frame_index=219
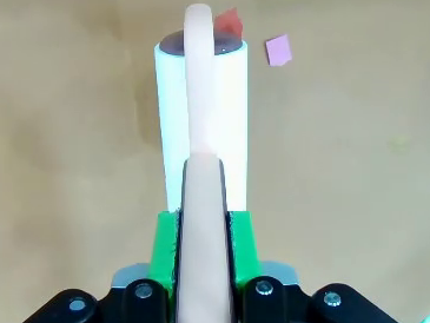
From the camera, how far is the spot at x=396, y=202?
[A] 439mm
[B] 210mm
A
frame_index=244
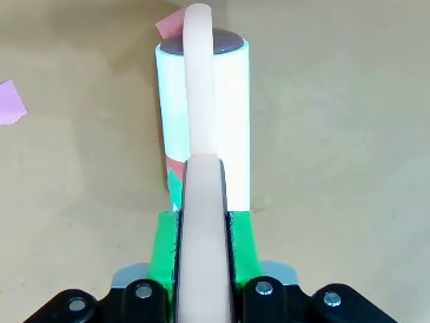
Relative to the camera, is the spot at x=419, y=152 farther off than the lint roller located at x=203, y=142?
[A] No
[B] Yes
B
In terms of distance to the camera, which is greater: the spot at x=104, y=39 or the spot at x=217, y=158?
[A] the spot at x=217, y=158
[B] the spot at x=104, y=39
B
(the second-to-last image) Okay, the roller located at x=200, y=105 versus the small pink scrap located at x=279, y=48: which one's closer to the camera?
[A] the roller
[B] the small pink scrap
A
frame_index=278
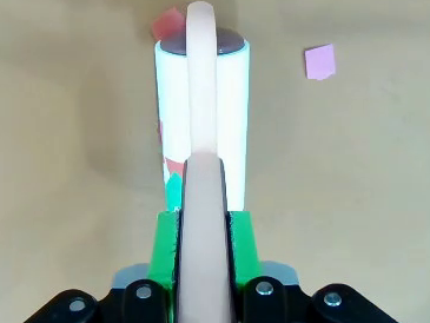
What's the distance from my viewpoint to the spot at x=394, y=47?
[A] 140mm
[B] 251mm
B
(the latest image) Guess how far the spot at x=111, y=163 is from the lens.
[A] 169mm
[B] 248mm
B
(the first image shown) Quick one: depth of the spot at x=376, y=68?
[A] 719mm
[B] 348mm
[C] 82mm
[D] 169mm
B
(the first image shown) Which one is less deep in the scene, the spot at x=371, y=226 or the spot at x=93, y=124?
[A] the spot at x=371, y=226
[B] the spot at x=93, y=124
B
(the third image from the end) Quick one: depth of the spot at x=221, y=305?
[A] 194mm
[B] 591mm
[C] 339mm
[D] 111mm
D
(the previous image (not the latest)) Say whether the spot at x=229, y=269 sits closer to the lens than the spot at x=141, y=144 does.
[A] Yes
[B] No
A
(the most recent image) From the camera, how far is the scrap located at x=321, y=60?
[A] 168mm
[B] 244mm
B
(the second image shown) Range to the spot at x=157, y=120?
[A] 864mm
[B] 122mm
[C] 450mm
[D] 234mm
D
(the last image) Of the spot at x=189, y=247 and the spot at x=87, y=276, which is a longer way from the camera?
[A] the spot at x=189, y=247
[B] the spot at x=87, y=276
B
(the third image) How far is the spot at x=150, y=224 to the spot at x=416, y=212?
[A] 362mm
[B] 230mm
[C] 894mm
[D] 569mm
B
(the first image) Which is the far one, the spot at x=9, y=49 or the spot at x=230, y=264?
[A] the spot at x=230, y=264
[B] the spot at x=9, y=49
B
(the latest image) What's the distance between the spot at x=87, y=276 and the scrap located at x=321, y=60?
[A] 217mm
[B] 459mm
A
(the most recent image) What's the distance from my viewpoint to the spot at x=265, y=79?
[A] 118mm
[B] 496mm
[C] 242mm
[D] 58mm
C
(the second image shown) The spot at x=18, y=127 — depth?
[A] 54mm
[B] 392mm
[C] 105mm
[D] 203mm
D
